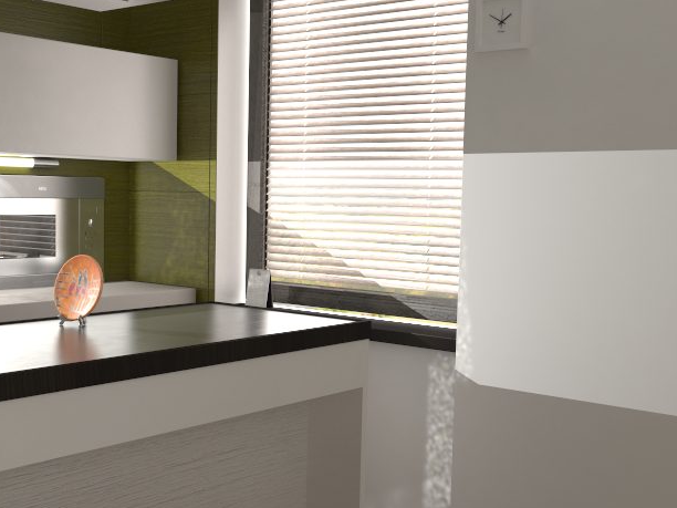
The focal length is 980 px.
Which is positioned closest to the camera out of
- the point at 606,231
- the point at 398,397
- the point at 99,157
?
the point at 606,231

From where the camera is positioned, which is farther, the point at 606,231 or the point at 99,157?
the point at 99,157

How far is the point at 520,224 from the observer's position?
315 centimetres

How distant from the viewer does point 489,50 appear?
10.4 feet

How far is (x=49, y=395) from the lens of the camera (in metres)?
2.00

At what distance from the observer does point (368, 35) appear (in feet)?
41.6

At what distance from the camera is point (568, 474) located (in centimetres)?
308

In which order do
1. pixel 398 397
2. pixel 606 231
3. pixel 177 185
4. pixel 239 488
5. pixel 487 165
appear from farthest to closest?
pixel 177 185
pixel 398 397
pixel 487 165
pixel 606 231
pixel 239 488

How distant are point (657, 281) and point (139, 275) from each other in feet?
7.86

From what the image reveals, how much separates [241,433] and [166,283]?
1674 mm

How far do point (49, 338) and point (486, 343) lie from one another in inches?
57.7

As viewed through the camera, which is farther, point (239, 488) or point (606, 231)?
point (606, 231)

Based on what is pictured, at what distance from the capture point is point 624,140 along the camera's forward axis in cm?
294

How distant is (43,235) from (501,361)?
203 centimetres

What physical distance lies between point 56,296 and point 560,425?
5.20ft

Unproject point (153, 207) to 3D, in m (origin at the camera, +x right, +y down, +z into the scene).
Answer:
(-0.83, -0.21, 4.37)

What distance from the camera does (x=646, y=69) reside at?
2.90 meters

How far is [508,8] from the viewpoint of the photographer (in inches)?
124

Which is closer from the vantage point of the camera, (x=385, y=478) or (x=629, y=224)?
(x=629, y=224)

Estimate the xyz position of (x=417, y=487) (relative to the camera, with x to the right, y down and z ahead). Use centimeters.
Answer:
(29, 85, 356)

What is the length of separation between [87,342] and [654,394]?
64.6 inches

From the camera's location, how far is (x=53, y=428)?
6.60 feet

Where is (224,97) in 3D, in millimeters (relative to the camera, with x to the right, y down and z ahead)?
(-484, -657, 4135)
